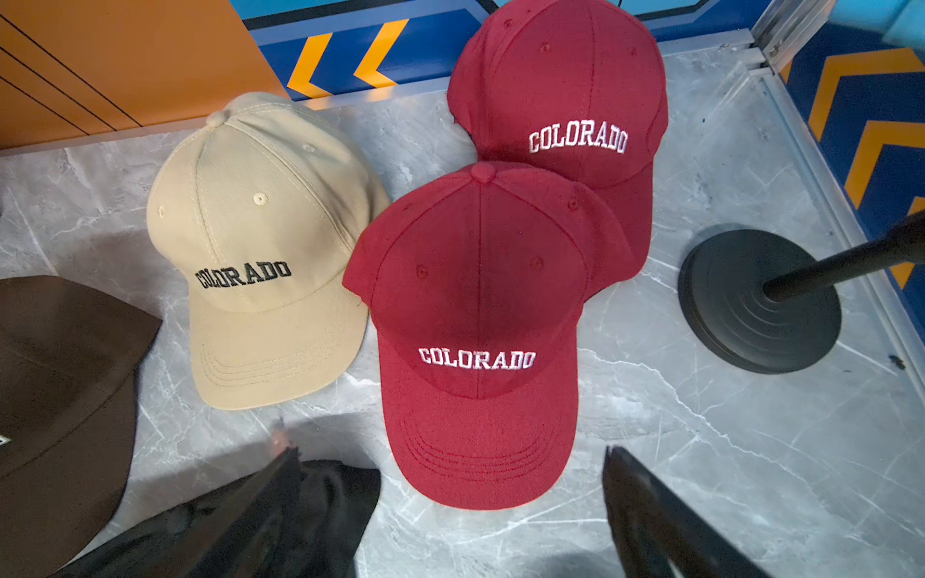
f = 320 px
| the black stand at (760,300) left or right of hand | Right. |
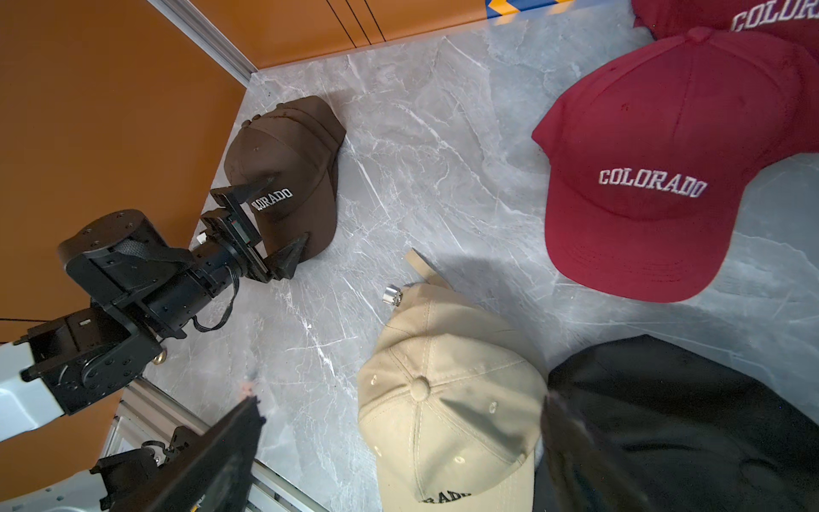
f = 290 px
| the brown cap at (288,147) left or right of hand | Left. |
